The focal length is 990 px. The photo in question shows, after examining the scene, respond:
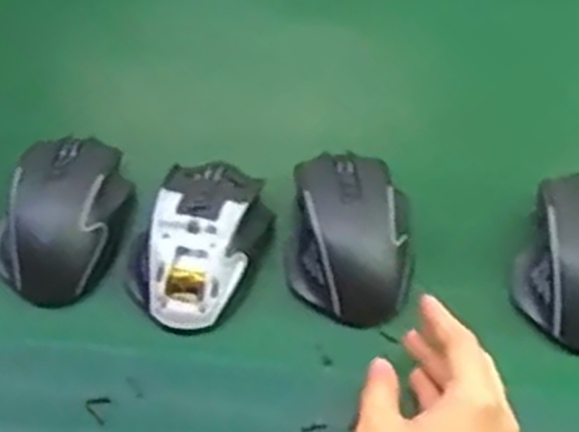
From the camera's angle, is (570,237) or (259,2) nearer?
(570,237)

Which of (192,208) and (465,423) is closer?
(465,423)

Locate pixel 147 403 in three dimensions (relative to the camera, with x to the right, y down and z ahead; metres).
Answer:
(-0.079, 0.104, 0.543)

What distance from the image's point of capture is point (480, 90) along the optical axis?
2.670 ft

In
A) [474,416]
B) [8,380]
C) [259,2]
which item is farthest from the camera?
[259,2]

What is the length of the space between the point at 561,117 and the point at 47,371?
1.528 feet

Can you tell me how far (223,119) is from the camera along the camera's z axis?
0.848 m

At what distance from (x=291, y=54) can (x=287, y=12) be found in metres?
0.035

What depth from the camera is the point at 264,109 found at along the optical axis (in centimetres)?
84.3

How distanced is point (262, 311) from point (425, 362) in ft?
0.343

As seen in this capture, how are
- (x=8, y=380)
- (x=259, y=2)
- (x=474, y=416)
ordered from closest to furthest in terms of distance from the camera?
1. (x=474, y=416)
2. (x=8, y=380)
3. (x=259, y=2)

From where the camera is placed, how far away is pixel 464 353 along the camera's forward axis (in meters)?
0.488

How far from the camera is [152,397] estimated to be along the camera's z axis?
547 mm

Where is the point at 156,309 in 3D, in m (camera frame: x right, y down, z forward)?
(-0.077, 0.055, 0.574)

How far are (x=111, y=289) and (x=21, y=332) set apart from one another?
58 mm

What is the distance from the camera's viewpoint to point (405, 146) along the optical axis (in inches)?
33.04

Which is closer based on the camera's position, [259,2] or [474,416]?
[474,416]

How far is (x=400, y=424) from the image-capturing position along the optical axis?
0.477 m

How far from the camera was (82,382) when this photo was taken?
548 mm

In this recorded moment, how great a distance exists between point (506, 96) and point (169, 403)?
412mm

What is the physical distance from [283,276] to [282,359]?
2.30 inches

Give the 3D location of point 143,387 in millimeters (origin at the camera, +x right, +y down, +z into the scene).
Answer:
(-82, 96, 549)

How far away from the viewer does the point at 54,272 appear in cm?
58.9
